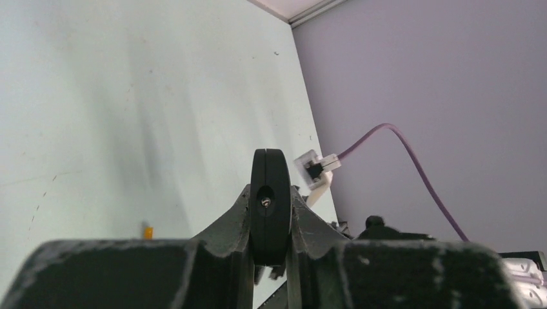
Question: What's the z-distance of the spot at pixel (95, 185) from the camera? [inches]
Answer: 13.5

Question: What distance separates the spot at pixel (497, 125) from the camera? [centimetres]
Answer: 71.6

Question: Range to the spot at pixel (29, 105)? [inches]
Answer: 12.0

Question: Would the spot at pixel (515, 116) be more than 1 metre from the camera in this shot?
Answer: No

